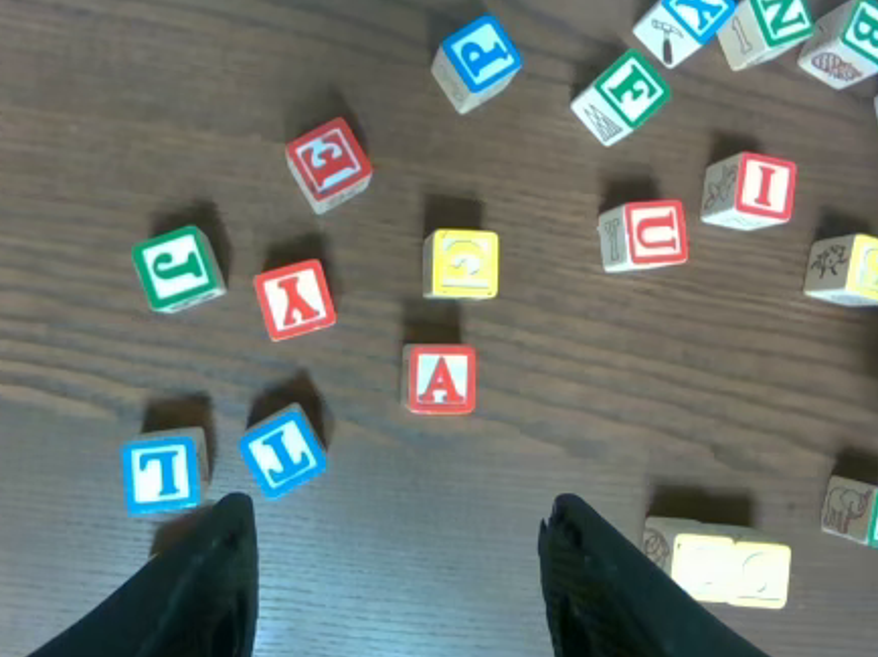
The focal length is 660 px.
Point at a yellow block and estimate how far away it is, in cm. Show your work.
Pixel: (464, 249)
Endpoints: (462, 298), (464, 231)
Size in the image = sqrt((464 - 462)^2 + (298 - 231)^2) = 67 px
Real size ≈ 3.0 cm
Distance from the camera = focal length * real size / size in the image = 660 * 3.0 / 67 = 29.6 cm
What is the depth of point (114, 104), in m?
0.316
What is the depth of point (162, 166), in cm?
31.7
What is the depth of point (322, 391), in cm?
32.1
